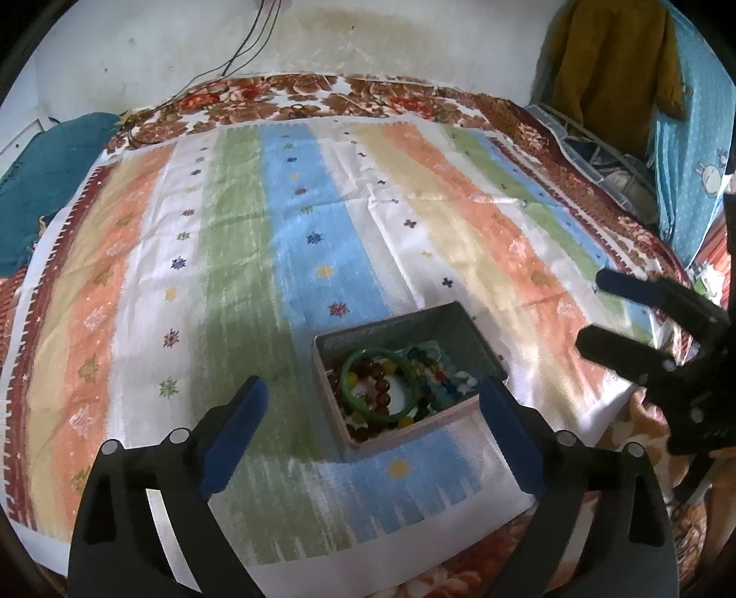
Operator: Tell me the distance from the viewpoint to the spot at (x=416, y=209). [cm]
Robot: Approximately 43.4 centimeters.
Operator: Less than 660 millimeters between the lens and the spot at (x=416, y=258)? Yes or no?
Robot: Yes.
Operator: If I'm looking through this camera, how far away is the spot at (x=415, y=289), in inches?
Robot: Approximately 13.4 inches.
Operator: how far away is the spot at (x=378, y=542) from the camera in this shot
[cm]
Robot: Approximately 16.5 centimeters.
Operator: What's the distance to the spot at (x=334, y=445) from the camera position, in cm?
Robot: Approximately 21.8 centimeters.
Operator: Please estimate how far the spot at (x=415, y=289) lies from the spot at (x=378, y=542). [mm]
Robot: Approximately 275 millimeters.
